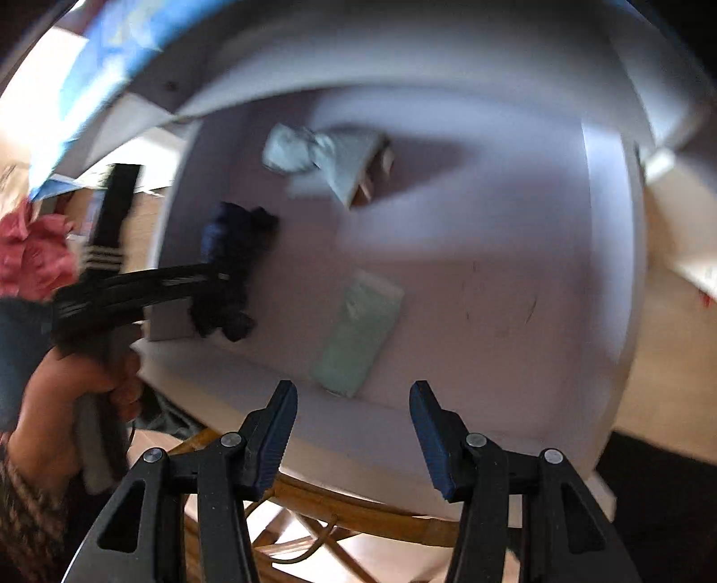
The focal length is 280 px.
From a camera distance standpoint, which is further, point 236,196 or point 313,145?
point 236,196

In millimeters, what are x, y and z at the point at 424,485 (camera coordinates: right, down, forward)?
(41, 97, 129)

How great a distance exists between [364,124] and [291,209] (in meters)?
0.11

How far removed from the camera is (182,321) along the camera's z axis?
26.3 centimetres

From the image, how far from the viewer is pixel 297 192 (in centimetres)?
24.3

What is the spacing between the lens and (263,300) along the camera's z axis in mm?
256

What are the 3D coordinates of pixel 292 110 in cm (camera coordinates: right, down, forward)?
(-6.6, -22.3, 24.4)

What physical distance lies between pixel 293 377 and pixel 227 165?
25.1cm

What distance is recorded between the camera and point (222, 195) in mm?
273

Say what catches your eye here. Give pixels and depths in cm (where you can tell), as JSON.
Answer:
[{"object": "pale green flat packet", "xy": [360, 332], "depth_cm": 22.8}, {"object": "pink cloth", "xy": [32, 255]}]

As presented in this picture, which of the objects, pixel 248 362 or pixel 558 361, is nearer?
pixel 558 361

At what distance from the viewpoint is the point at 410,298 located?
0.703ft

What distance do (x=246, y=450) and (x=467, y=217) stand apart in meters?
0.21

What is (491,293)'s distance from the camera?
0.20m

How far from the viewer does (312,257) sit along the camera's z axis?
23.9 centimetres

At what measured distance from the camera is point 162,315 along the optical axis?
0.24 meters

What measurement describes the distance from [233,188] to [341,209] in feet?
0.45
